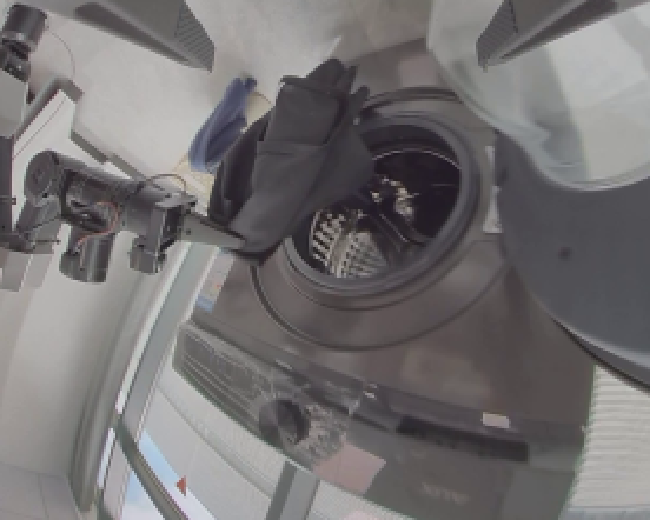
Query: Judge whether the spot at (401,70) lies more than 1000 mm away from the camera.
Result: No
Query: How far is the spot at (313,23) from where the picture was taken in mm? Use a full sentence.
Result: The z-distance from the camera to the spot at (313,23) is 569 mm.
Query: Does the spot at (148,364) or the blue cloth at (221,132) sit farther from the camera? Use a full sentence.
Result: Of the spot at (148,364) and the blue cloth at (221,132), the one farther from the camera is the spot at (148,364).
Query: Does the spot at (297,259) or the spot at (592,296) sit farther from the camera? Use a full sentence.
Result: Of the spot at (297,259) and the spot at (592,296), the more remote from the camera is the spot at (297,259).
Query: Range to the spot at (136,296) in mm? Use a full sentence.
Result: The camera is separated from the spot at (136,296) by 2006 mm.
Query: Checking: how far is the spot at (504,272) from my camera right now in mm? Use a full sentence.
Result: The spot at (504,272) is at a depth of 254 mm.
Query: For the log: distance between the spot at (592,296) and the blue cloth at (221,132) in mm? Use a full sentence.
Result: The Euclidean distance from the spot at (592,296) to the blue cloth at (221,132) measures 892 mm.
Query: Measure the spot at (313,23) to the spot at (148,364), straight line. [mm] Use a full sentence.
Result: The vector from the spot at (313,23) to the spot at (148,364) has a length of 2297 mm.
